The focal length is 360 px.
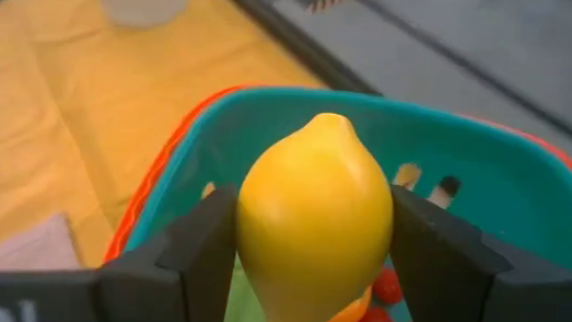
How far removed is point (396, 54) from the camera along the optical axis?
1.74m

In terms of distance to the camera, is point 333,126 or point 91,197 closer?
point 333,126

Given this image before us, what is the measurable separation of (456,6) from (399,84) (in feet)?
2.56

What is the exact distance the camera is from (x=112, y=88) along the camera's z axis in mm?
344

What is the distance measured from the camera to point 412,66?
5.540ft

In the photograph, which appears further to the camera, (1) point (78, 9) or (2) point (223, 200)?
(1) point (78, 9)

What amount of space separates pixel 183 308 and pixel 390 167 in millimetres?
196

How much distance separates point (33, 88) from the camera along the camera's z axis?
340mm

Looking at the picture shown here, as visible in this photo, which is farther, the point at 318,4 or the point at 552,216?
the point at 318,4

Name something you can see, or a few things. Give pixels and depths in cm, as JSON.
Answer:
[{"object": "teal tub", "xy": [495, 188], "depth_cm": 22.2}, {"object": "yellow toy lemon", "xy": [315, 233], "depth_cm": 8.4}]

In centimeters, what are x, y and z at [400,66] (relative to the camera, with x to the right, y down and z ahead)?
(54.2, -44.8, 168.6)

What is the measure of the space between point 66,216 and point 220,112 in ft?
0.51

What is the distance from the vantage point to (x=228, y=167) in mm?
236

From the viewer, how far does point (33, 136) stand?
12.08 inches

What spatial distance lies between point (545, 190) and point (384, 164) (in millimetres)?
87

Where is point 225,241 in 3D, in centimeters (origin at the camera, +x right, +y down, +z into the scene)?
(-1.5, 2.0, 9.1)

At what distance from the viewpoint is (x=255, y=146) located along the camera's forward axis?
23.5 cm

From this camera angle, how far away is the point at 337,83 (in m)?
0.35
